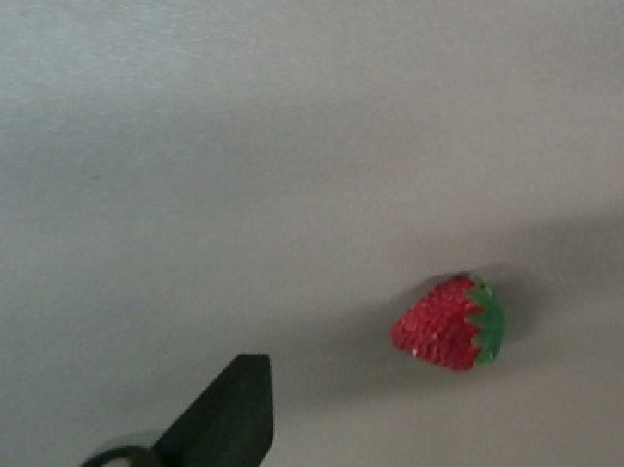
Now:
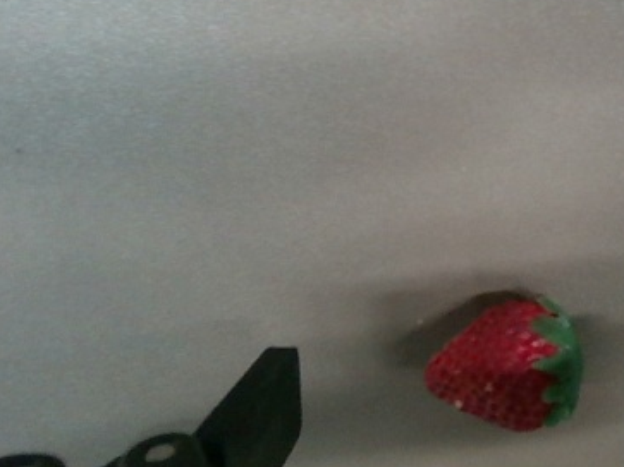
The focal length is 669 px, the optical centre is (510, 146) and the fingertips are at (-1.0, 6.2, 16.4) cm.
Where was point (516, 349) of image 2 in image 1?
[454, 310]
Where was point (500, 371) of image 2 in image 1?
[443, 327]
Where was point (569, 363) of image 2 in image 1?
[490, 318]
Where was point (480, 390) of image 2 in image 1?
[428, 341]
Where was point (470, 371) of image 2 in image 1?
[421, 328]
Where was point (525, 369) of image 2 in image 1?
[459, 324]
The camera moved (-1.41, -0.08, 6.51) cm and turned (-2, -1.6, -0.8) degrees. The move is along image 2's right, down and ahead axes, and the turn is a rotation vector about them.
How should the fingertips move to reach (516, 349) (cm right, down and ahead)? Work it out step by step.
Match in image 1: (454, 310)
Lens distortion: small
Corrected for the turn = (454, 310) rotated by (2, 1.6, 0.8) degrees = (471, 284)
Disparity in y = 284 - 349 = -65 px
Pixels from centre = 284 - 146 = 138 px
Depth = (focal length * move down - pixels from centre * move ahead) / disparity = (669 * (-0.08) - 138 * 6.51) / (-65) = (-53.52 - 898.38) / (-65) = -951.9 / (-65) = 14.6 cm
Right of the camera = (x - centre x) * depth / focal length = (516 - 510) * 14.6 / 669 = 0.1 cm
Down from the camera = (y - centre y) * depth / focal length = (349 - 146) * 14.6 / 669 = 4.4 cm
From the fingertips = (right, down, depth) - fingertips = (0.1, 4.4, 14.6) - (-1.0, 6.2, 16.4) = (1.1, -1.8, -1.8) cm
Would the fingertips close on that exact spot? no
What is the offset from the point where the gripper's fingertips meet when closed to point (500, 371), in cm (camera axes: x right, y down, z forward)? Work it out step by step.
Match in image 1: (443, 327)
Lens distortion: small
Corrected for the turn = (443, 327) rotated by (2, 1.6, 0.8) degrees = (460, 301)
Disparity in y = 301 - 371 = -70 px
Pixels from centre = 301 - 146 = 155 px
Depth = (focal length * move down - pixels from centre * move ahead) / disparity = (669 * (-0.08) - 155 * 6.51) / (-70) = (-53.52 - 1009.05) / (-70) = -1062.57 / (-70) = 15.2 cm
Right of the camera = (x - centre x) * depth / focal length = (500 - 510) * 15.2 / 669 = -0.2 cm
Down from the camera = (y - centre y) * depth / focal length = (371 - 146) * 15.2 / 669 = 5.1 cm
From the fingertips = (right, down, depth) - fingertips = (-0.2, 5.1, 15.2) - (-1.0, 6.2, 16.4) = (0.8, -1.1, -1.2) cm
Would the fingertips close on that exact spot? maybe
